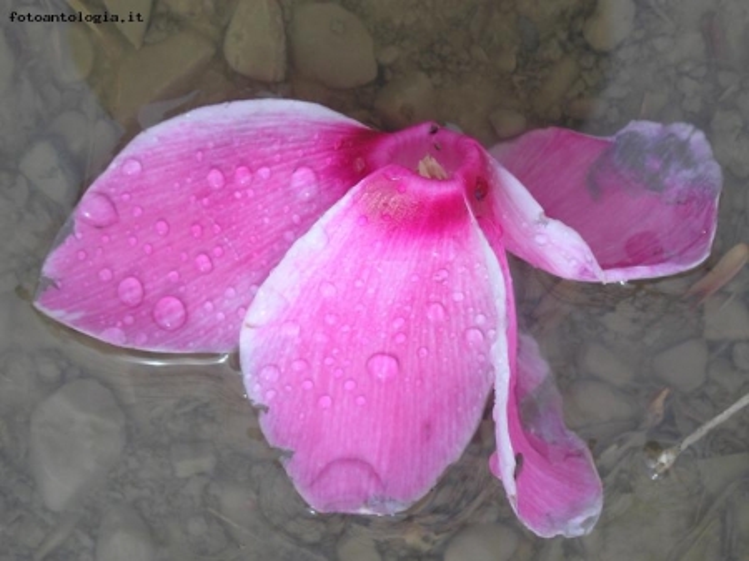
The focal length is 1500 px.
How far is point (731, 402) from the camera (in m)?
0.153
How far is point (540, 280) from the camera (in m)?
0.150
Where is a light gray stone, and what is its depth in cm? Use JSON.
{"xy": [75, 441], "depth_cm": 14.6}
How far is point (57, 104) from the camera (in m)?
0.149
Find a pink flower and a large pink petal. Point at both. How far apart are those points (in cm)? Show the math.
Pink flower: pixel (376, 280), depth ≈ 13.0 cm
Large pink petal: pixel (376, 340), depth ≈ 13.1 cm
Offset across the image ≈ 0.5 cm
Depth offset = 13.1 - 13.0 = 0.1 cm
Distance = √(offset across the image² + depth offset²) = √(0.5² + 0.1²) = 0.5 cm
